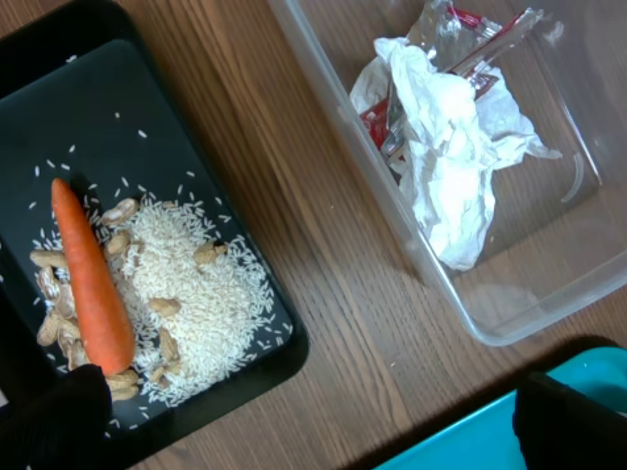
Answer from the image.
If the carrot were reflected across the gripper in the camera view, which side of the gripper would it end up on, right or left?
Right.
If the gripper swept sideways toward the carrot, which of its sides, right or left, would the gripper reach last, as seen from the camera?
Left.
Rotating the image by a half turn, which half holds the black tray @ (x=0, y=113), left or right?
Right.
